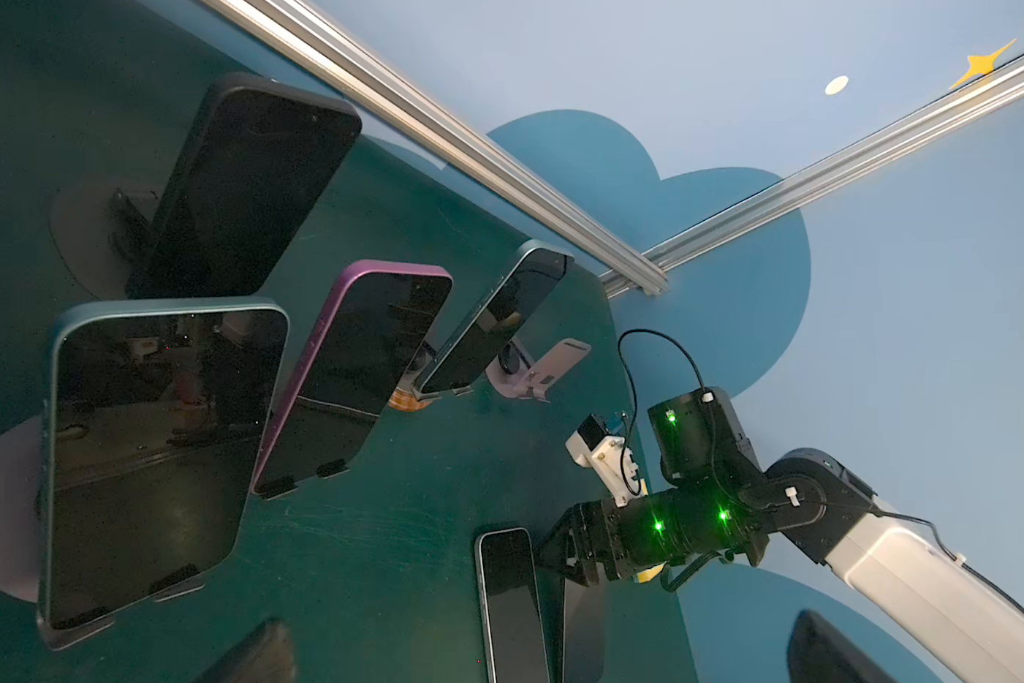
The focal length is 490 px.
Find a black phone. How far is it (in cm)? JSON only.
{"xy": [270, 140], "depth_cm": 21.6}
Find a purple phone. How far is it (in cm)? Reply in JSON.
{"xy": [383, 305], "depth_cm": 23.3}
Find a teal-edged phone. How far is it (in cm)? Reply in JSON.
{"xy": [158, 372], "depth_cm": 16.5}
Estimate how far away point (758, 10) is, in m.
0.46
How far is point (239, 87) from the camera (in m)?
0.19
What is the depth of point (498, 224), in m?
0.63
